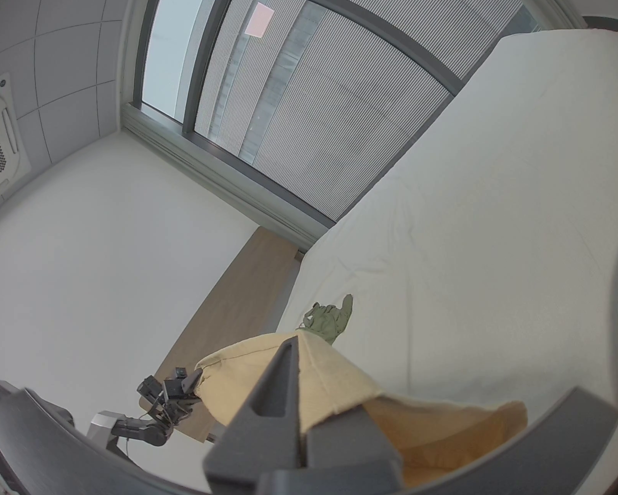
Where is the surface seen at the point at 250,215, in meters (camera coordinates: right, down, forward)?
(-0.521, -0.278, 1.719)

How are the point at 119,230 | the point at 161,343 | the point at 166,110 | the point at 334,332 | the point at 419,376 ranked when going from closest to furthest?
1. the point at 419,376
2. the point at 334,332
3. the point at 161,343
4. the point at 119,230
5. the point at 166,110

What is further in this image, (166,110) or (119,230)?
(166,110)

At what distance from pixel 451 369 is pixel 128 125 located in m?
2.872

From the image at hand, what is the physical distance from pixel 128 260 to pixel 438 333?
1.602 meters

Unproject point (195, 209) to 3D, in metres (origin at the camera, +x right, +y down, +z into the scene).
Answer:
(-0.956, -0.308, 1.513)

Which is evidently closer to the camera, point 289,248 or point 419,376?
point 419,376

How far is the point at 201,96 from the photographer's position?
4.333ft

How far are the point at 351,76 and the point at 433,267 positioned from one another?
1.264 metres

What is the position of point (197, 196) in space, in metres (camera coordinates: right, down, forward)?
(-0.995, -0.448, 1.597)

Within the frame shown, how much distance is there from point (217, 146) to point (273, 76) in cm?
84.5

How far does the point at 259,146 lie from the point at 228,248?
88.5 centimetres

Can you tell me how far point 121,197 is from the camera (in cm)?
119.7

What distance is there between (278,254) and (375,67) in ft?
4.925

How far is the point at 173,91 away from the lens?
1.335 meters

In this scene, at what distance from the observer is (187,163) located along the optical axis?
5.058 feet

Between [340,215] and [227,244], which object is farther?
[340,215]

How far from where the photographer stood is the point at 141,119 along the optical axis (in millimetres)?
1357

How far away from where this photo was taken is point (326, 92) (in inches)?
43.73

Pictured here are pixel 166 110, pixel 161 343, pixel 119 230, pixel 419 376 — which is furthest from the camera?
pixel 166 110

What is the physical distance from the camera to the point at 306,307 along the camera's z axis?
994 millimetres

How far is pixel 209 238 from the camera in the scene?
1.442 meters

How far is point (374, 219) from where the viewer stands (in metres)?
0.888
